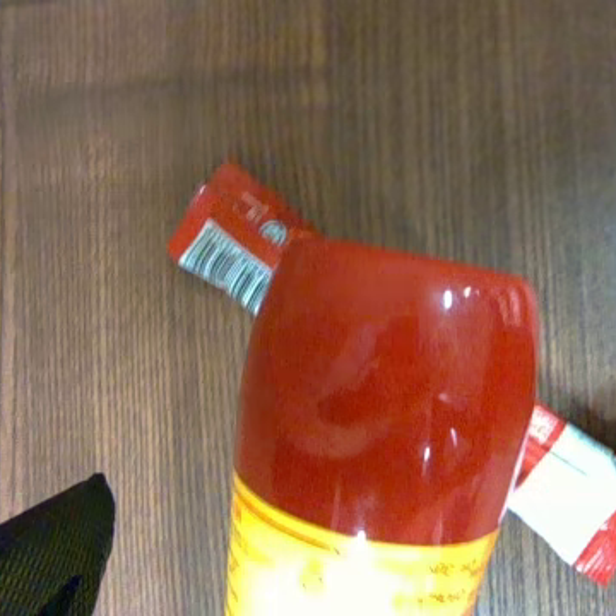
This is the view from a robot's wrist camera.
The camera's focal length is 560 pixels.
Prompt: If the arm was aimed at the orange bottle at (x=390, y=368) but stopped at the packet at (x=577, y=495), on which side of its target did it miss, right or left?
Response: right

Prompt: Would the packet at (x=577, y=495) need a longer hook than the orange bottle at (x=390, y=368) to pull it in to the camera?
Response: yes

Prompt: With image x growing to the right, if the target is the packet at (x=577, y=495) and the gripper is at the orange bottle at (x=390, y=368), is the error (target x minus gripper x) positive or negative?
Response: positive

